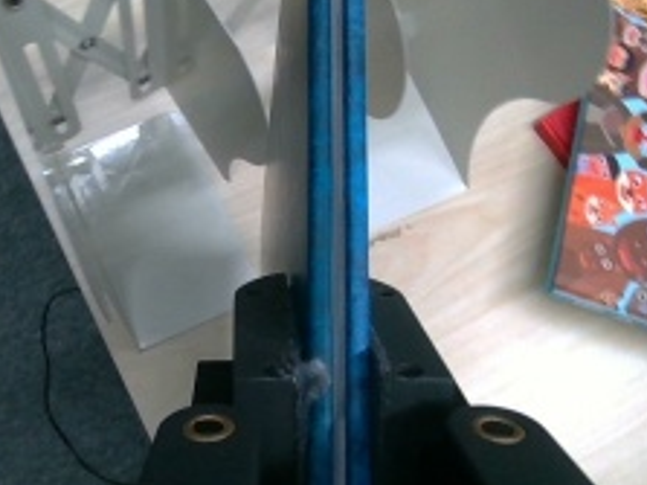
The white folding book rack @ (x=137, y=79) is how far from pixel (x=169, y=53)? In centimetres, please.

3.8

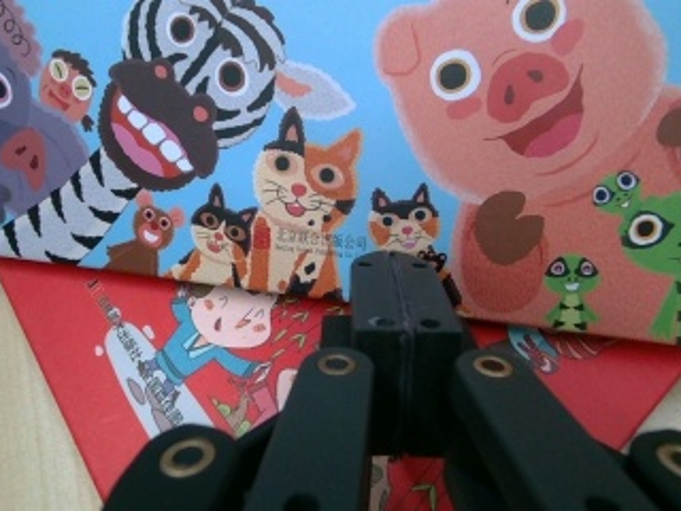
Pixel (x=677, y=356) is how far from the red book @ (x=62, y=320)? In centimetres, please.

15.0

